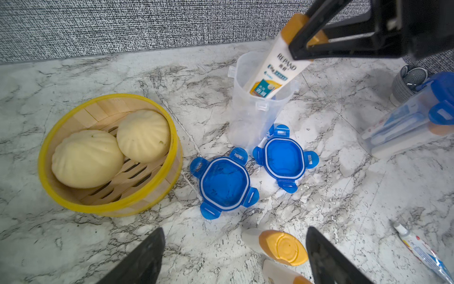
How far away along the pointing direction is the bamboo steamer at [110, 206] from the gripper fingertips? About 69 mm, forward only.
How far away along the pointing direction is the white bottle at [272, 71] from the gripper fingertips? About 122 mm, forward only.
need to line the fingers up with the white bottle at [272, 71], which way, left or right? Should be right.
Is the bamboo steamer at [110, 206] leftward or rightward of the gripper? Left, as far as I can tell.
